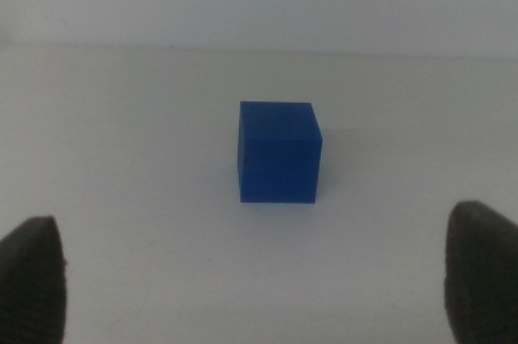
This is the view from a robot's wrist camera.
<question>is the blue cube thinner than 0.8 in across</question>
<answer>no</answer>
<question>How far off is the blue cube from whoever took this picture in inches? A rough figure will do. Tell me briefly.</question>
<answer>It's about 15 in away.</answer>
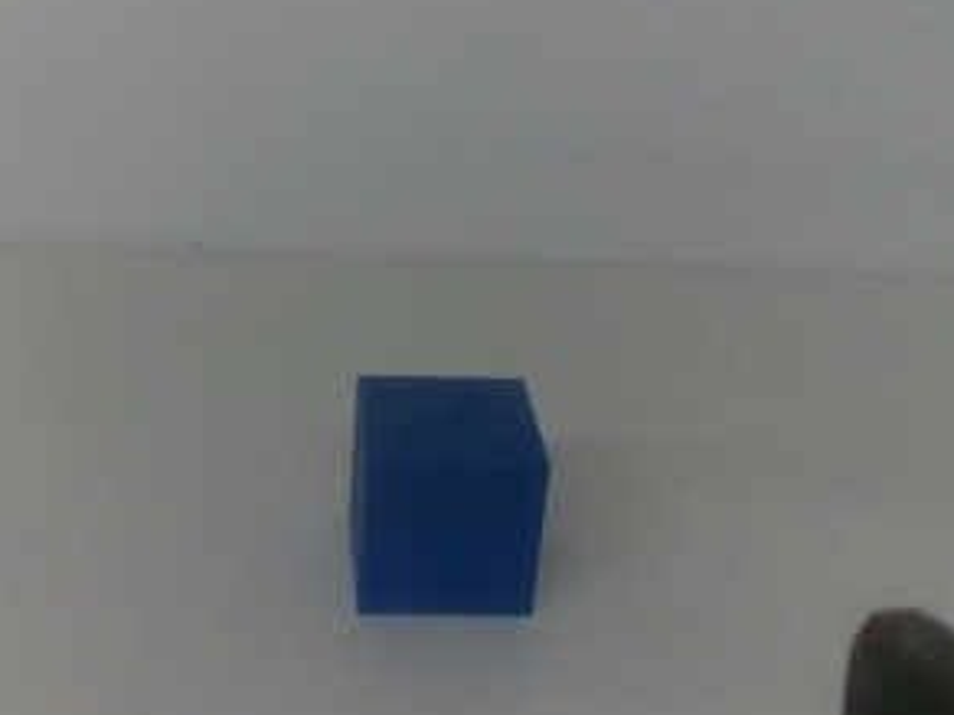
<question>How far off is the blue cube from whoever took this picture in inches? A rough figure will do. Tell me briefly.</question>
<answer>It's about 15 in away.</answer>
